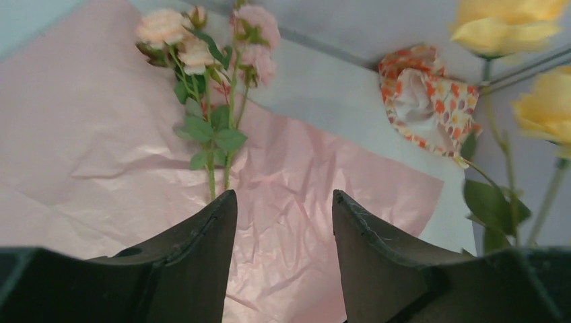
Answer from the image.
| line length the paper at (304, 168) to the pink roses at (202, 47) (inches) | 8.3 |
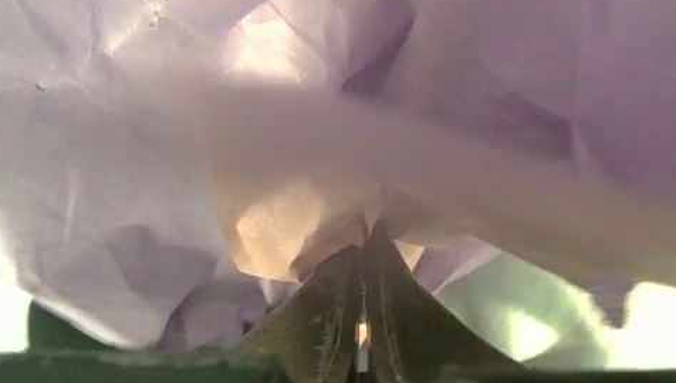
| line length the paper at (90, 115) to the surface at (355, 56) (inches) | 4.9 |
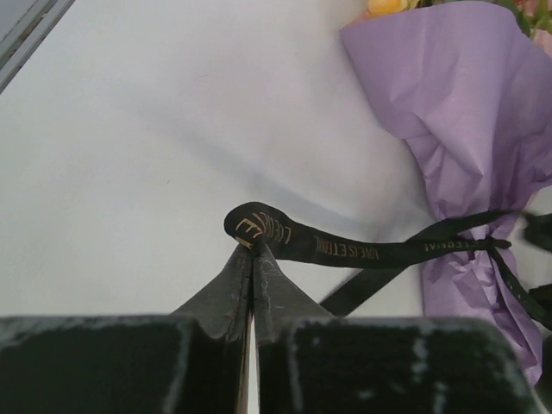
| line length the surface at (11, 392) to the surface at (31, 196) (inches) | 13.9 |
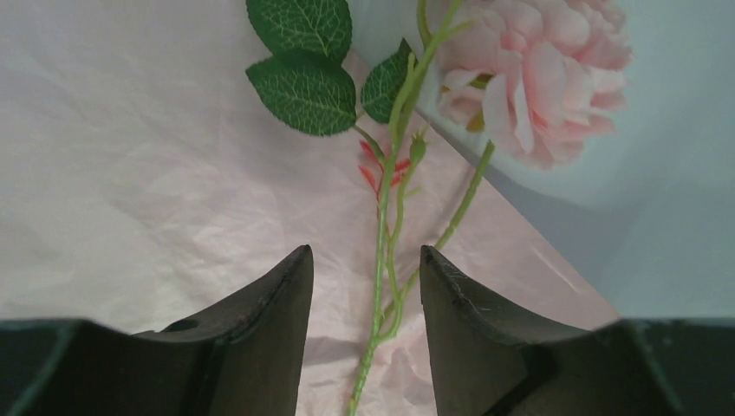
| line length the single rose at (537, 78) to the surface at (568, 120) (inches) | 0.7 |
